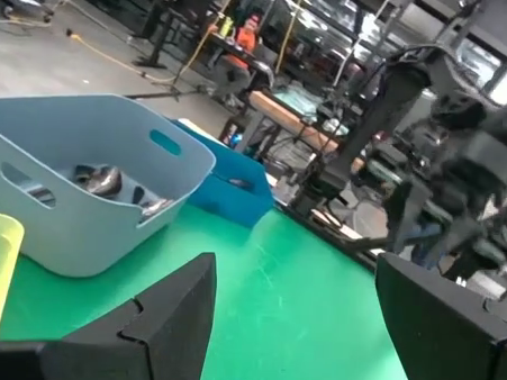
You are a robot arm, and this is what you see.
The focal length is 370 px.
Q: how far is the blue bin at (43, 135) in front of gripper along the direction its pointing
I need it in meters.
A: 0.338
Q: Tell me the sideways offset of the blue bin at (43, 135) relative to the end effector. I need it in meters.
A: 0.275 left
